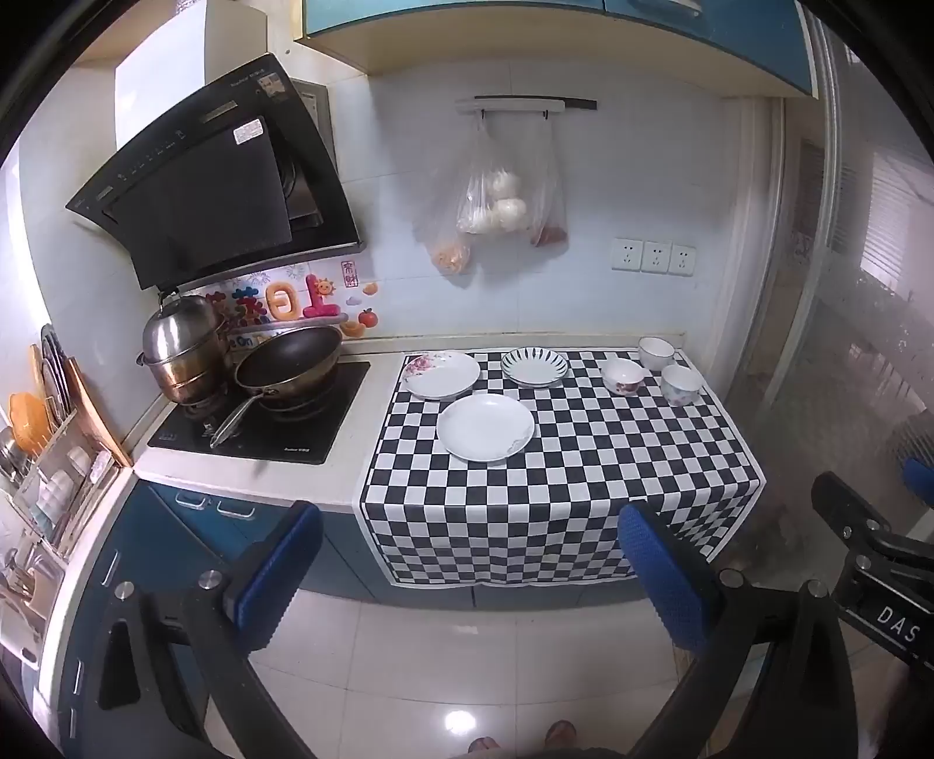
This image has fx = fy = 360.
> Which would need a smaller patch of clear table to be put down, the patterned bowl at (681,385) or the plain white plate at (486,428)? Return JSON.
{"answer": "the patterned bowl"}
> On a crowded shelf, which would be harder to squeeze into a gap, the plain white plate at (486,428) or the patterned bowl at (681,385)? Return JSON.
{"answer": "the plain white plate"}
